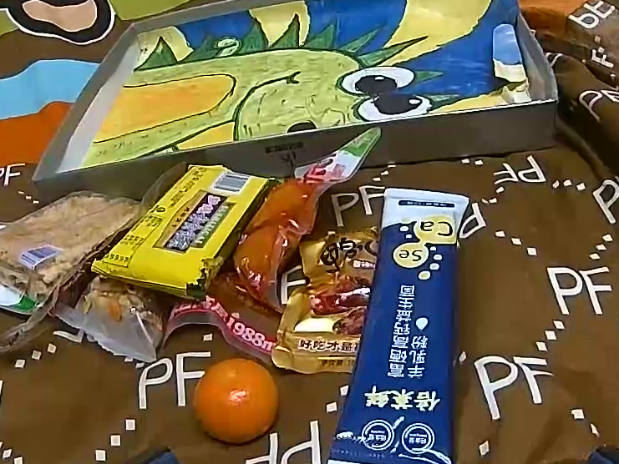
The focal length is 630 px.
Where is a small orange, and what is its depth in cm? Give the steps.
Pixel: (234, 395)
Edge pixels: (235, 358), (235, 443)
Apparent size = 443 - 358 = 85 px
True size ~ 3.4 cm
Depth = focal length * true size / apparent size = 630 * 3.4 / 85 = 25.2 cm
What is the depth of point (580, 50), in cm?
39.8
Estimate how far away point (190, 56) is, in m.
0.54
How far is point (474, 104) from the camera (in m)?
0.42
